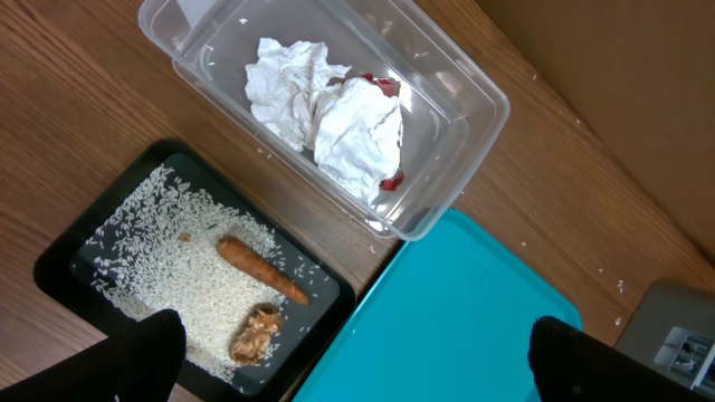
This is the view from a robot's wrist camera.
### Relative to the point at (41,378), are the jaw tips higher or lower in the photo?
higher

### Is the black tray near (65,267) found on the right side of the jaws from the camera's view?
no

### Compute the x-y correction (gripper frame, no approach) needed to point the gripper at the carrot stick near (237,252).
left by 0.129 metres, down by 0.145 metres

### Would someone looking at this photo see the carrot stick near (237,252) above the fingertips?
yes

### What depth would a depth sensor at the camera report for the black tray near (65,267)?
0.363 metres

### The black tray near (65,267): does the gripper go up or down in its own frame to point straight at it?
down

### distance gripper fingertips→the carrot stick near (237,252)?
0.316 metres

